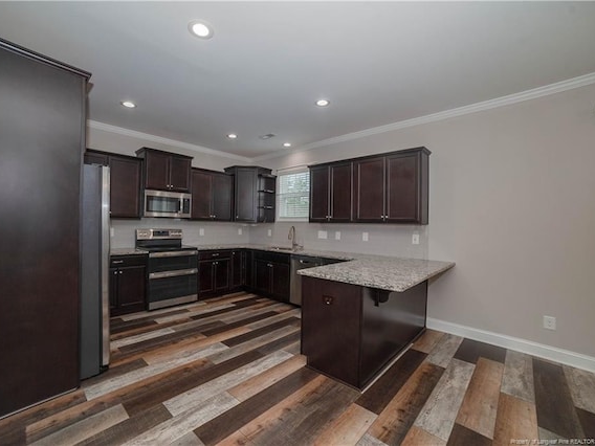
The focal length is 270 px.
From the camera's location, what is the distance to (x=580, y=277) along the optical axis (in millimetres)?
2681

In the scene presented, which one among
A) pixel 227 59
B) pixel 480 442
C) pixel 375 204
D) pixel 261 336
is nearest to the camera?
pixel 480 442

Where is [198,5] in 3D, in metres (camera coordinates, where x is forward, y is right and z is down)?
(1.78, -0.66, -1.45)

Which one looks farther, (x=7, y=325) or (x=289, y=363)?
(x=289, y=363)

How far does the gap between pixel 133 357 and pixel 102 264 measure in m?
1.00

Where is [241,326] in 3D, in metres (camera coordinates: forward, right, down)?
(3.42, -0.72, 1.31)

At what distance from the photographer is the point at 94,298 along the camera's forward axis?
7.21 ft

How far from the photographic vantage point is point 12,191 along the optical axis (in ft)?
5.59

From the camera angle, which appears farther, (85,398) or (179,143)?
(179,143)

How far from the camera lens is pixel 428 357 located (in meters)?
2.79

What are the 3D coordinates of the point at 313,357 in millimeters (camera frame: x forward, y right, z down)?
(2495, 146, 1238)

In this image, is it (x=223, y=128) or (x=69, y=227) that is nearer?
(x=69, y=227)

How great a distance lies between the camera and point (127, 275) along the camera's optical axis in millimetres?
3688

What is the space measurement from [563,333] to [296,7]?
3758mm

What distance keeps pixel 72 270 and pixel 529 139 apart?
4.43 meters

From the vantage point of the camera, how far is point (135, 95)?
305cm

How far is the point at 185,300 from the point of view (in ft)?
13.8

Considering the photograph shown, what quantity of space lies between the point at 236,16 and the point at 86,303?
2.48m

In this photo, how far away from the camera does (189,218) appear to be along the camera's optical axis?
4.64 meters

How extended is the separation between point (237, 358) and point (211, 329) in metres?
0.82

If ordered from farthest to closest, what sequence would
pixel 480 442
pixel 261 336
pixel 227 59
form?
pixel 261 336 → pixel 227 59 → pixel 480 442

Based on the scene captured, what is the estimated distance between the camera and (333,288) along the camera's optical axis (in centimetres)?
237

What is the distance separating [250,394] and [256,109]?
307 centimetres
